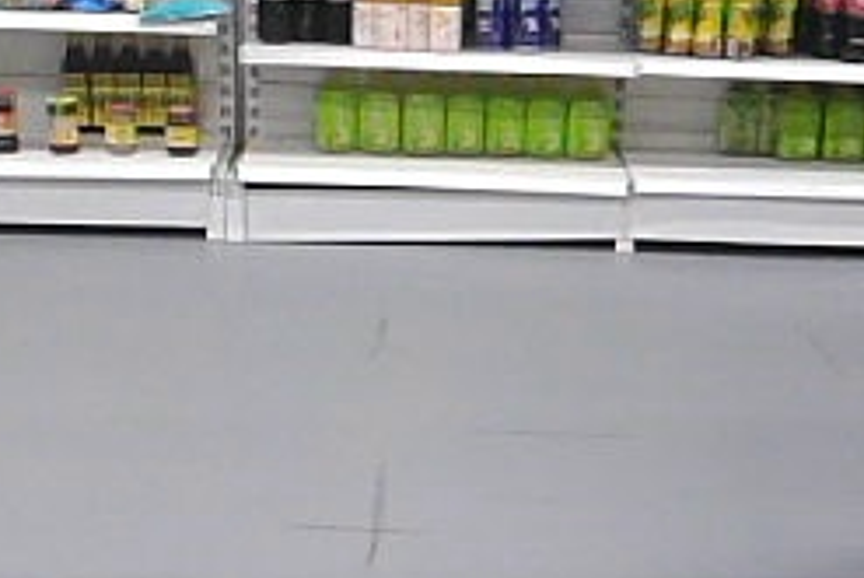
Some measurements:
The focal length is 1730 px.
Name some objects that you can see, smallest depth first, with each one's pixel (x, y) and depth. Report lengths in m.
1. green bottle: [463, 110], 4.033 m
2. green bottle: [543, 110], 4.045 m
3. green bottle: [589, 113], 4.052 m
4. green bottle: [799, 117], 4.100 m

